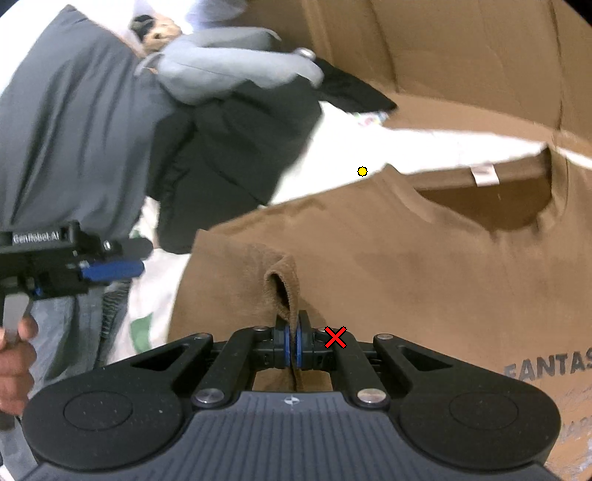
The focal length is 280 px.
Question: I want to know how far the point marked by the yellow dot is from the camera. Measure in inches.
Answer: Roughly 10.9 inches

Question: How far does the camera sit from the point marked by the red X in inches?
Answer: Roughly 3.7 inches

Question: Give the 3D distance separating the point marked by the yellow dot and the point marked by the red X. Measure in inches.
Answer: Roughly 8.7 inches

